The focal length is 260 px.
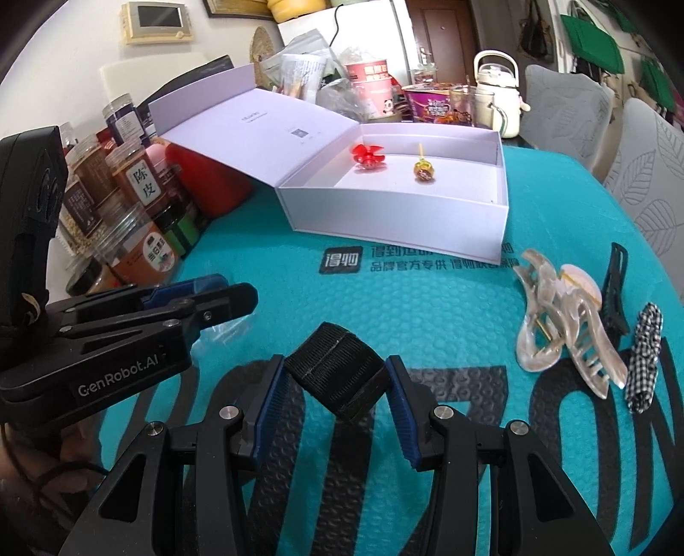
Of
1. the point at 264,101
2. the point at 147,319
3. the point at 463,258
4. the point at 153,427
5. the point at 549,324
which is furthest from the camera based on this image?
the point at 264,101

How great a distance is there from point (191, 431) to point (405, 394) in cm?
7.4

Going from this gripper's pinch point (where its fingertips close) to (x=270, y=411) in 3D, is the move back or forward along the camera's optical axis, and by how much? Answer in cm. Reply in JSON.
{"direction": "back", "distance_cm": 4.5}

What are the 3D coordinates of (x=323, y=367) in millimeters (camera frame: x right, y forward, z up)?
(-4, 90, -27)

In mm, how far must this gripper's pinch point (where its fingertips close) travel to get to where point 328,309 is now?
85

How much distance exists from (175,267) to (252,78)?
1.222ft

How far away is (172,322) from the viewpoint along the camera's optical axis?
0.085 metres

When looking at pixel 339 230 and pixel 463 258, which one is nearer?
pixel 463 258

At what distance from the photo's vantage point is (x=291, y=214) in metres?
0.280

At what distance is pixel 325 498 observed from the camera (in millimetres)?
118

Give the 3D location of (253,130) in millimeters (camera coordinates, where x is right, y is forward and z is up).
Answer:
(-112, 298, 219)

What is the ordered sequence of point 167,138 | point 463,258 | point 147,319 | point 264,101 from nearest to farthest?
1. point 147,319
2. point 463,258
3. point 167,138
4. point 264,101

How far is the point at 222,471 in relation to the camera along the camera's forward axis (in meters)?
0.051

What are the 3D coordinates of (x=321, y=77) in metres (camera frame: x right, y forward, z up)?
(-0.034, 0.466, 0.503)

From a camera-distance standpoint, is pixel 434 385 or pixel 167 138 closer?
pixel 434 385

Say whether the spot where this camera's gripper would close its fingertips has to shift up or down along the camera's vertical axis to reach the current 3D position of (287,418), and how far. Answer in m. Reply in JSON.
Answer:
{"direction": "down", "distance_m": 0.047}

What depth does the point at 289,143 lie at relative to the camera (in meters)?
0.296

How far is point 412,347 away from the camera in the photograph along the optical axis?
0.562 feet

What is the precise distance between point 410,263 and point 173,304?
18.6 centimetres

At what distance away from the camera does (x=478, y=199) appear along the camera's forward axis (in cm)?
25.8

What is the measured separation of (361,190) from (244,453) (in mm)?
208

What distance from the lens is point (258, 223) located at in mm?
334

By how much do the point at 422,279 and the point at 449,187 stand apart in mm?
158

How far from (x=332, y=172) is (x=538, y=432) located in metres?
0.360

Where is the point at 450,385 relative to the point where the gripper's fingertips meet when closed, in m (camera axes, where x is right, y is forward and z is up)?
(0.070, 0.017, -0.022)

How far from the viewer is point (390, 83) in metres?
0.399
